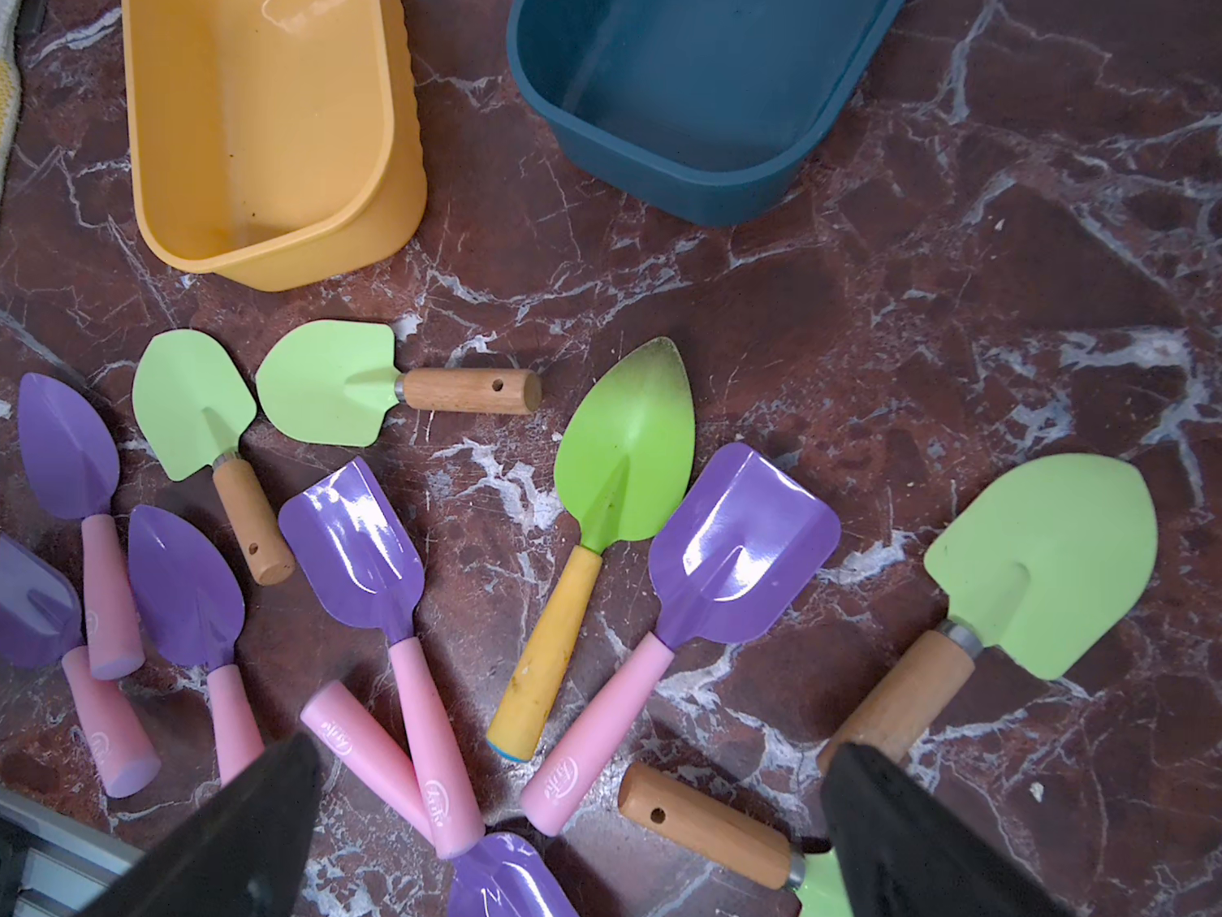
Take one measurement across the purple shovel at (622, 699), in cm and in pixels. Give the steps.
Physical size: about 19.8 cm
Edge pixels: (530, 819), (791, 480)
Size in pixels = sqrt((791 - 530)^2 + (819 - 480)^2) = 428 px
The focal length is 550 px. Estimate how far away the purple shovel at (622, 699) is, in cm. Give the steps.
Distance = focal length * physical size / size in pixels = 550 * 19.8 / 428 = 25.4 cm
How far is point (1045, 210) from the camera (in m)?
0.27
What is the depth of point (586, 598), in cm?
28.7
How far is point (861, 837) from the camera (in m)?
0.09
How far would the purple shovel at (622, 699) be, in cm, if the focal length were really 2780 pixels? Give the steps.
Distance = focal length * physical size / size in pixels = 2780 * 19.8 / 428 = 128.6 cm
